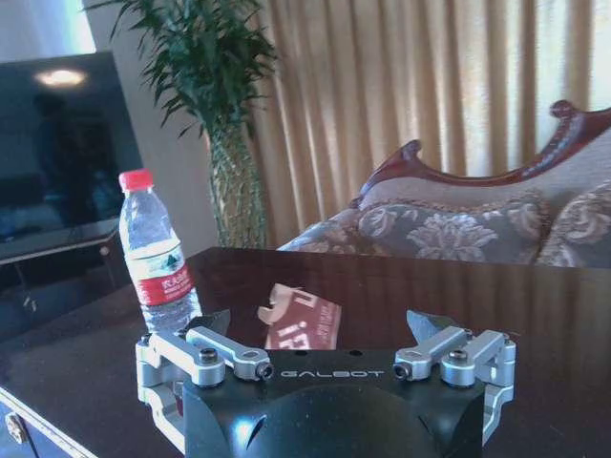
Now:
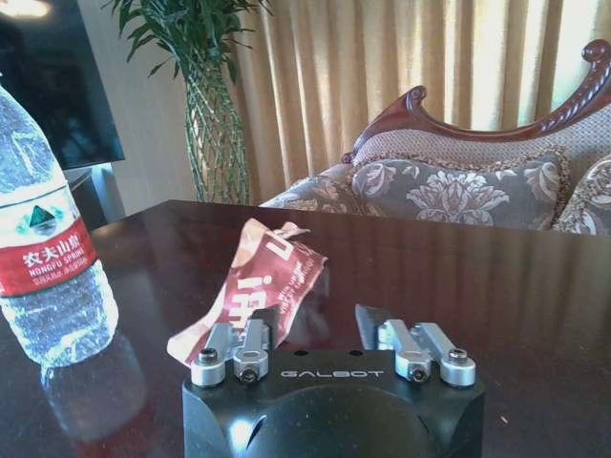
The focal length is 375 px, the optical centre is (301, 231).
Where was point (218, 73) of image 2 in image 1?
[238, 133]
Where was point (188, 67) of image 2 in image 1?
[212, 129]
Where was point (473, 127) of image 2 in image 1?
[465, 173]
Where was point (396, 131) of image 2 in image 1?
[396, 179]
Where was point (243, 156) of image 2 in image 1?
[261, 204]
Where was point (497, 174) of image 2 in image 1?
[485, 215]
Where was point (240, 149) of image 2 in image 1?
[257, 198]
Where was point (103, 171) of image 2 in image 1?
hidden
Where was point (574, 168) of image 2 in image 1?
[551, 208]
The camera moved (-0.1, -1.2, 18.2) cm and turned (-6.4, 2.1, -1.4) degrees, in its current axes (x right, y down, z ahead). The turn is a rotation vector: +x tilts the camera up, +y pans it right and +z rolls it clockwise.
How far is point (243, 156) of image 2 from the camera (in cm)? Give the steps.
Same point in image 1: (261, 204)
Lens distortion: small
With the camera's turn undone = (261, 204) rotated by (6.4, -2.1, 1.4) degrees = (248, 160)
Shift in x = 248 − 243 = 5 px, too small to triangulate
Estimated depth ≈ 202.7 cm
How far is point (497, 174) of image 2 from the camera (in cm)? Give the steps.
Same point in image 1: (485, 215)
Lens distortion: small
With the camera's turn undone = (485, 215) rotated by (6.4, -2.1, 1.4) degrees = (471, 178)
Shift in x = 471 − 497 = -26 px
Pixels from centre = 471 − 301 = 170 px
Depth = (focal length × move right − pixels from centre × move ahead) ÷ shift = (375 × (-0.1) − 170 × 18.2) ÷ (-26) = (-37.5 − 3094) ÷ (-26) = -3131.5 ÷ (-26) = 120.4 cm
